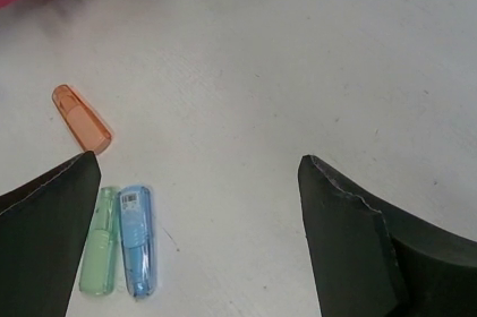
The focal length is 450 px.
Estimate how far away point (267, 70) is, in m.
0.377
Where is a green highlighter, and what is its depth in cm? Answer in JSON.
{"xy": [99, 256], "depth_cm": 34.6}
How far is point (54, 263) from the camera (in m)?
0.111
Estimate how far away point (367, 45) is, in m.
0.358
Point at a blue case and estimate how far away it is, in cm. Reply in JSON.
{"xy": [134, 199], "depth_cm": 35.5}
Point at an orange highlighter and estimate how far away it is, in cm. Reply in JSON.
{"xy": [86, 126], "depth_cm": 39.6}
